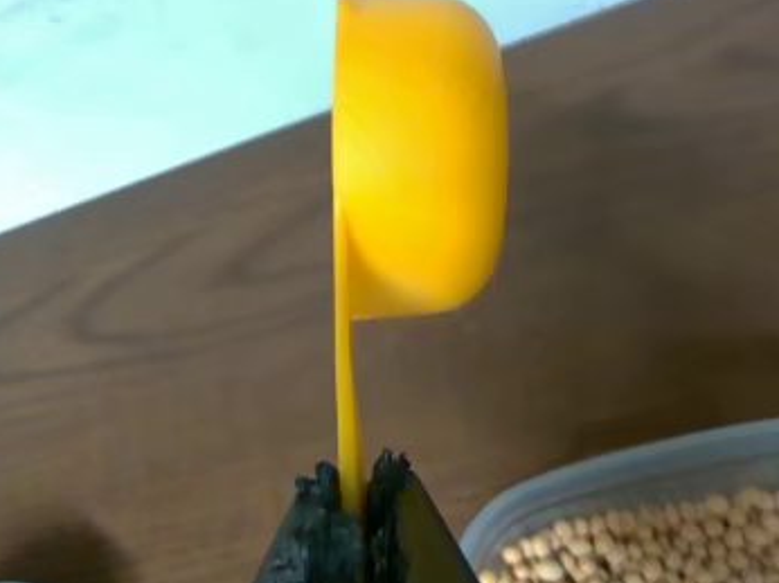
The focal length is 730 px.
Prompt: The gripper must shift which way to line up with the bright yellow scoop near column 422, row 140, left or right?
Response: right

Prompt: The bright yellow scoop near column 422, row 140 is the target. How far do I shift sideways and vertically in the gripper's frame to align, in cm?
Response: 1.2 right, then 4.3 up

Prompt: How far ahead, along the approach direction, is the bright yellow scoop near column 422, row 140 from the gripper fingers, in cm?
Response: 4.2

